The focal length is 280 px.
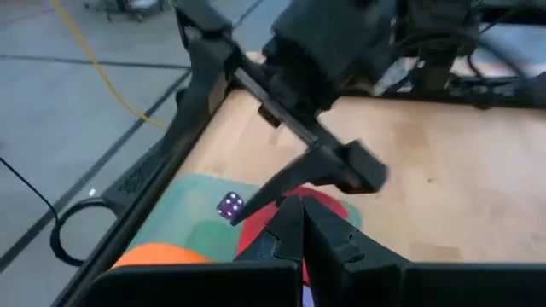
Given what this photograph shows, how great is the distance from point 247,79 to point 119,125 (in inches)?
78.91

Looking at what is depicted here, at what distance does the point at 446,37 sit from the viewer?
1.349 ft

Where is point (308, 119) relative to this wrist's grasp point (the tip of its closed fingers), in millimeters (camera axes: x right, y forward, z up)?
(13, 84, 45)

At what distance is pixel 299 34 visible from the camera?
138 millimetres

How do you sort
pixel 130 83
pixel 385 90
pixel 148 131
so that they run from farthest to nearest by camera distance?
pixel 130 83 > pixel 148 131 > pixel 385 90

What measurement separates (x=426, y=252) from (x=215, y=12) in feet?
0.96

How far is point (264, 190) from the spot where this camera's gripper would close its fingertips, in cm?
7.6

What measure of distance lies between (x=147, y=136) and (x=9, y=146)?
906 mm

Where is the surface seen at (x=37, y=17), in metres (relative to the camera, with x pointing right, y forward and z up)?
(-3.300, 3.807, 1.935)

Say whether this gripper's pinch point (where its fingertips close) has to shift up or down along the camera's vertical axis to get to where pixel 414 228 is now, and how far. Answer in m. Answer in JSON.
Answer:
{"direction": "down", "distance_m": 0.060}

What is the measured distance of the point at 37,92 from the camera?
2303 millimetres

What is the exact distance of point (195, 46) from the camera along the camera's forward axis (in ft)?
0.58

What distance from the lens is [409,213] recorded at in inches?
12.45

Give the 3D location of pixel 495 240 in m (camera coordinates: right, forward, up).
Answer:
(0.230, 0.285, -0.088)

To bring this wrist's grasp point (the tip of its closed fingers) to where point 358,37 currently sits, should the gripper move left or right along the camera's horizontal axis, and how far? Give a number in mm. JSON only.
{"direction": "right", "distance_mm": 31}

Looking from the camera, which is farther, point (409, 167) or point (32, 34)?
point (32, 34)

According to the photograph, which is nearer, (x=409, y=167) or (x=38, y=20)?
(x=409, y=167)

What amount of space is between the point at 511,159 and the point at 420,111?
0.14 m

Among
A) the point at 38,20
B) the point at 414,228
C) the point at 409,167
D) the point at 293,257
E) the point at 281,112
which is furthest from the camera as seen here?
the point at 38,20

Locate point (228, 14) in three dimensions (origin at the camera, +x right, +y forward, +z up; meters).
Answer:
(-0.571, 3.330, 1.728)

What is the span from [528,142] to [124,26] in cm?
409.0

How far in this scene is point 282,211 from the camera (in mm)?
90

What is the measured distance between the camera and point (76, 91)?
89.81 inches

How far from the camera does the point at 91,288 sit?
0.118 ft

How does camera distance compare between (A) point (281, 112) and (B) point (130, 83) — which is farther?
(B) point (130, 83)

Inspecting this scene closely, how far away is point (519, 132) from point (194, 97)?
0.47m

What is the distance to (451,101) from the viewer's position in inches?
18.30
